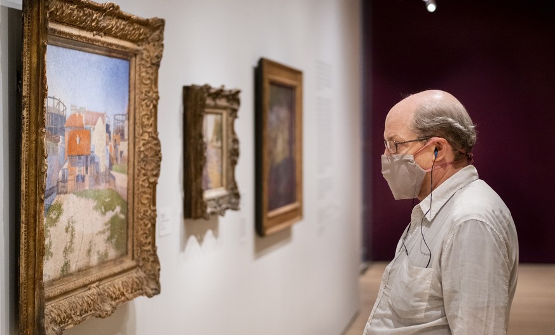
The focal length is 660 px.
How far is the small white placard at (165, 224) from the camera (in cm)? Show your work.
Endpoints: (164, 207), (164, 236)
Physical size ≈ 14.3 cm
Size in pixels = 236 - 207 = 29 px
Distance = focal length * physical size / size in pixels = 660 * 14.3 / 29 = 325.4 cm
